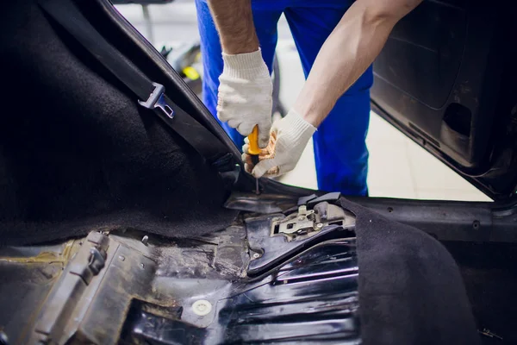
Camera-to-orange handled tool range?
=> 1.40 meters.
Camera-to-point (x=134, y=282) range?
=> 1.24 meters.
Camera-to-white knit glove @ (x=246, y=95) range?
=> 1.36 meters.
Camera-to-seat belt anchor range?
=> 1.29 meters.
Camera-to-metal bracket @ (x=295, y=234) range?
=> 1.33 meters.
